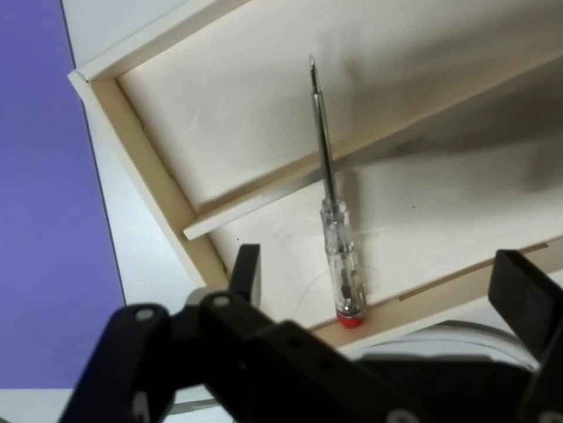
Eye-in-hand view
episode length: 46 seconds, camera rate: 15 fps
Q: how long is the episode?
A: the episode is 46 seconds long.
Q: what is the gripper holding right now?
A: nothing, it looks empty
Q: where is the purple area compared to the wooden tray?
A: the purple area is to the left of the wooden tray.
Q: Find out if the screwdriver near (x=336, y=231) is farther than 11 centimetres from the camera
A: Yes.
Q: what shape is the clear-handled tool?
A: it's long, straight and thin, with a thicker handle at one end.
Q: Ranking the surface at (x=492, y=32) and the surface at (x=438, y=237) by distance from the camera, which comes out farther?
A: The surface at (x=438, y=237).
